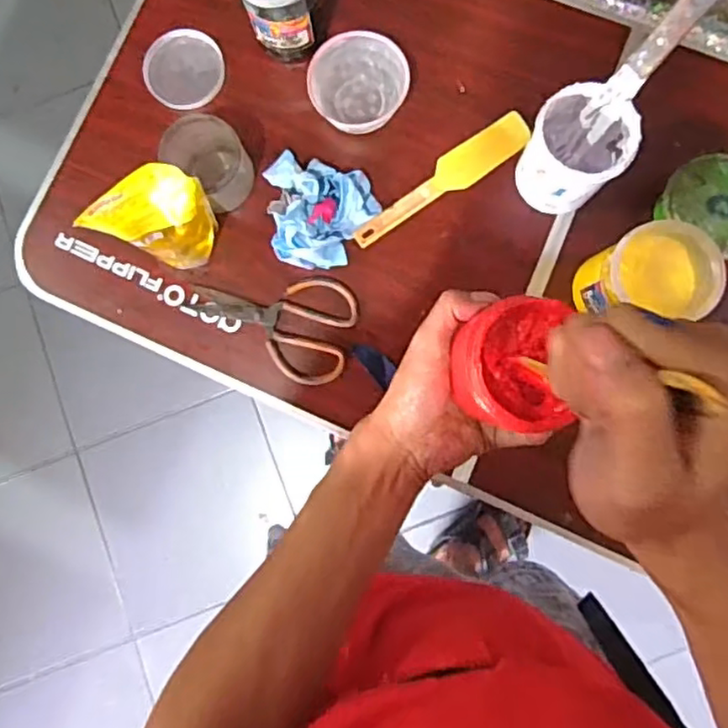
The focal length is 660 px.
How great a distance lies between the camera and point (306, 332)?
0.76 m

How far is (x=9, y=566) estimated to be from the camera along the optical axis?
1.49m

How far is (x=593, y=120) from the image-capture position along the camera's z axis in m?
0.65

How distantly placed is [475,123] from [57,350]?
1117 mm

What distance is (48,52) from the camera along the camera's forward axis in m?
1.53

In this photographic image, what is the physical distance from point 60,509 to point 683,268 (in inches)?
54.40

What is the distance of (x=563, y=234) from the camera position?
76.8 cm

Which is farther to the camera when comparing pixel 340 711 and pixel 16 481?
pixel 16 481

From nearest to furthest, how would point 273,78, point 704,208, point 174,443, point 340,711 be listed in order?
point 340,711 < point 704,208 < point 273,78 < point 174,443

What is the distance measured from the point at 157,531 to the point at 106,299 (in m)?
0.81

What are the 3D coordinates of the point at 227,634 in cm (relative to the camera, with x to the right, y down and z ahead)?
(-8.1, 15.4, 41.1)

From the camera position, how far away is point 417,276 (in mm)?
758

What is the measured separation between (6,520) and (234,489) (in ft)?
1.66

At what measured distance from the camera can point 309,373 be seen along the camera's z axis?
0.77m

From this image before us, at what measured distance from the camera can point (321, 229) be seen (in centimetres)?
73.0

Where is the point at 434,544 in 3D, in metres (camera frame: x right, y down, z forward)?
(0.146, 0.368, 1.472)

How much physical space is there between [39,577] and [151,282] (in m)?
1.04

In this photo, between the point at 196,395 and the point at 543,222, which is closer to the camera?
the point at 543,222

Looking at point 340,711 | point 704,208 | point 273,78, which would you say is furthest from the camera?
point 273,78

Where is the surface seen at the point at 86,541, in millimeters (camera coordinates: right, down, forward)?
(-630, 390, 1547)

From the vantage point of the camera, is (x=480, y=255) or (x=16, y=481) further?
(x=16, y=481)

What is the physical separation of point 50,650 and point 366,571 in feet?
4.48

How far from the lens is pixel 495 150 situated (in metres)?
0.76
